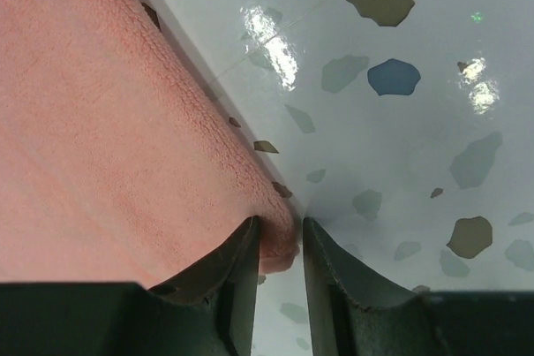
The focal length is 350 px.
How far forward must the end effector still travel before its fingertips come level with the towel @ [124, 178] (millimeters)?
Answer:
16 millimeters
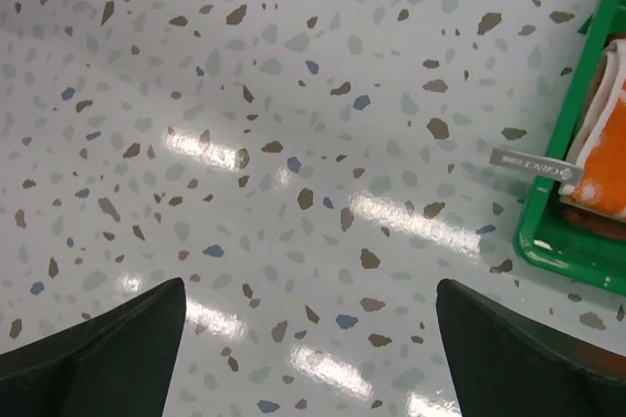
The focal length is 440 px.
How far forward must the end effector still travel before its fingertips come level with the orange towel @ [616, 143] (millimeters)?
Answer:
157 millimeters
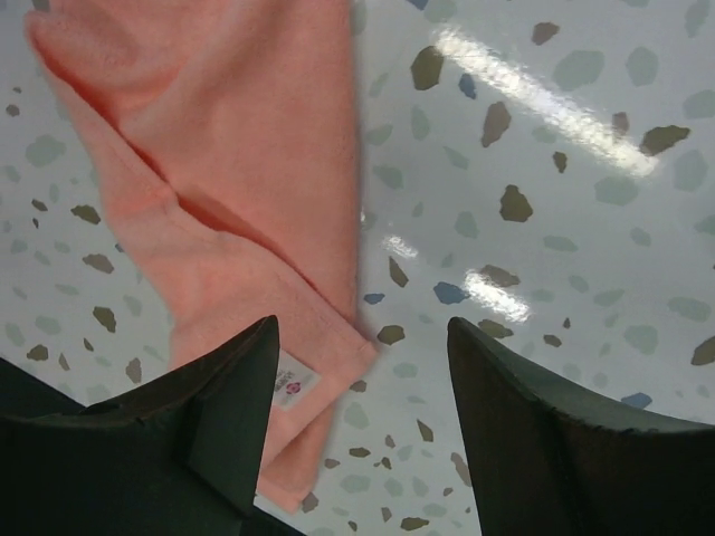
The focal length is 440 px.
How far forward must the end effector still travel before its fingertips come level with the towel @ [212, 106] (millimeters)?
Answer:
118 millimeters
